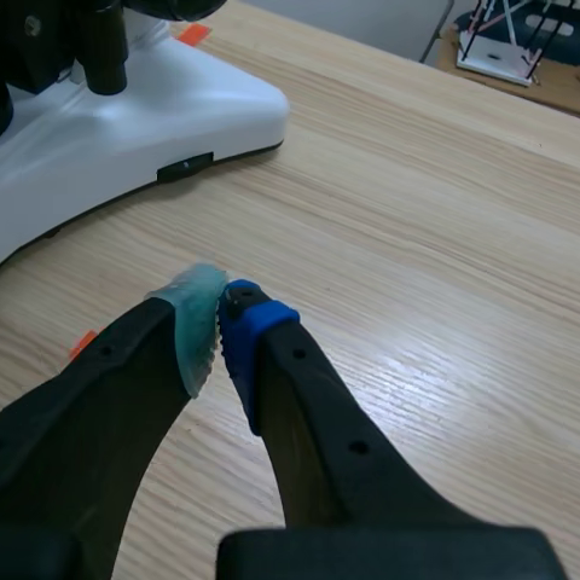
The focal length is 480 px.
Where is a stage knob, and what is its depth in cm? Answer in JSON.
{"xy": [106, 53], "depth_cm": 23.4}
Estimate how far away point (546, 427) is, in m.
0.266
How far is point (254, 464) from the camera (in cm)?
24.0
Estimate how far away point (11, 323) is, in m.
0.268
